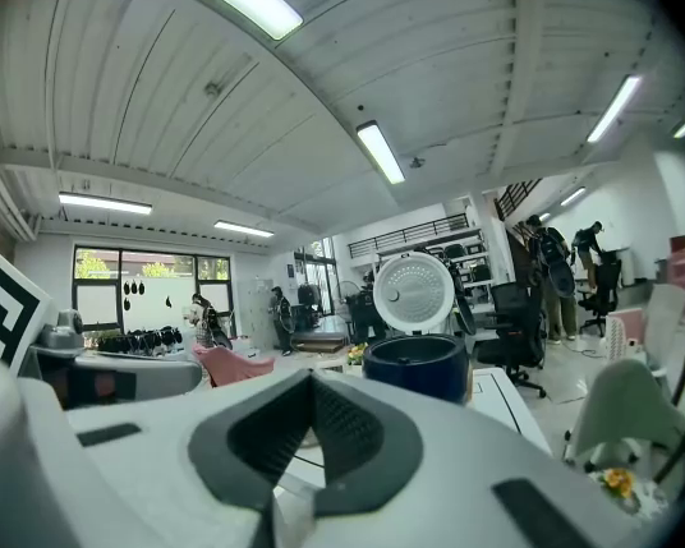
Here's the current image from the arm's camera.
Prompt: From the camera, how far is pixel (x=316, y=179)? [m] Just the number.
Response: 2.70

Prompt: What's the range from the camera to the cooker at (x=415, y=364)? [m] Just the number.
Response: 0.40

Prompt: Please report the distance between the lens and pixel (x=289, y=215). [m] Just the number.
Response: 3.74

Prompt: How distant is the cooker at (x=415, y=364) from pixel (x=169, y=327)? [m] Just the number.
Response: 4.15

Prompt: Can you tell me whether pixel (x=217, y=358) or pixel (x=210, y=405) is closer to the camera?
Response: pixel (x=210, y=405)

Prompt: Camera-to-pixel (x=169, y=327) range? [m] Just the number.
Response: 2.68

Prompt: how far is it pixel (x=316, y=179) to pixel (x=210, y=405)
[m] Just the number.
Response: 3.04

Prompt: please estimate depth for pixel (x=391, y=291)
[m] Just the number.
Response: 0.69

